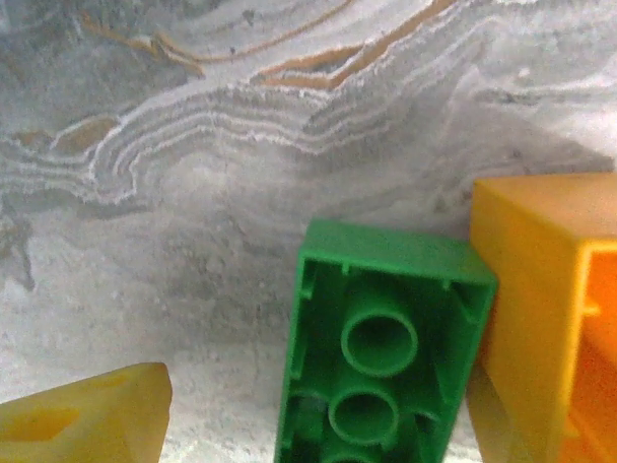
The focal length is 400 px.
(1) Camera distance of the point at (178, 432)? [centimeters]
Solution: 10.8 centimeters
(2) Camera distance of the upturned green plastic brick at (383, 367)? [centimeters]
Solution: 7.0 centimeters
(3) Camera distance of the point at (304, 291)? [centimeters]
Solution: 6.7 centimeters
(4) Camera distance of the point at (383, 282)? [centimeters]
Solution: 7.4 centimeters
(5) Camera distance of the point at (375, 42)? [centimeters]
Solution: 7.4 centimeters
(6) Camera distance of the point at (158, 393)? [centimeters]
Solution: 8.7 centimeters
